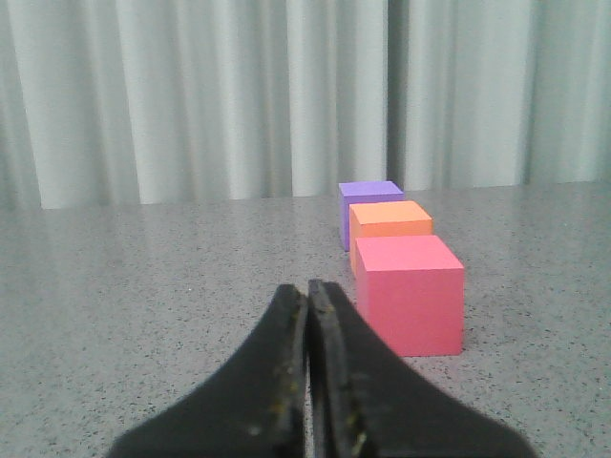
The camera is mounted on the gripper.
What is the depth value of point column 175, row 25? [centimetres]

67.0 cm

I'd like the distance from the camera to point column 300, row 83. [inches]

26.3 in

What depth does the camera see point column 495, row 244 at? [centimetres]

48.5 cm

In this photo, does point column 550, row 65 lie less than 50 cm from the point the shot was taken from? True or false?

false

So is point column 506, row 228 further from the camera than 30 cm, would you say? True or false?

true

